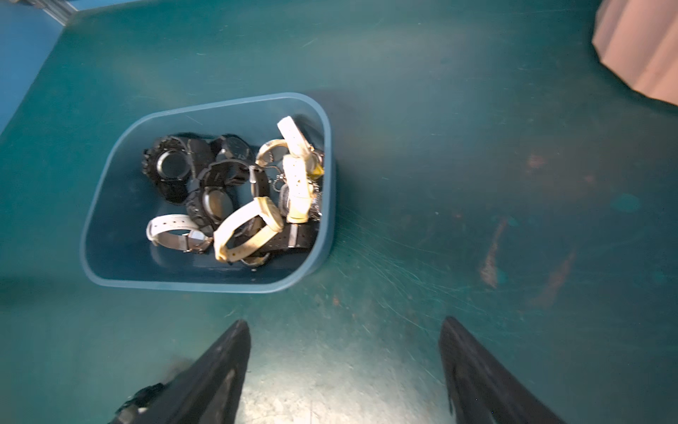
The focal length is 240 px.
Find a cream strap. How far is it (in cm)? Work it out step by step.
Position in the image: (262, 208)
Edges: (215, 254), (276, 207)
Size in the image = √((276 − 215)² + (254 − 207)²) = 77 px
Actual size ≈ 6.7 cm
Distance = focal length × actual size / size in the image = 240 × 6.7 / 77 = 20.9 cm
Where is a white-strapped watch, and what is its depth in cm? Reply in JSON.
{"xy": [191, 242], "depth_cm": 25.0}
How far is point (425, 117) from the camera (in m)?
0.26
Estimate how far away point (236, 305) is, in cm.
24.3
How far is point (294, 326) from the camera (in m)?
0.23
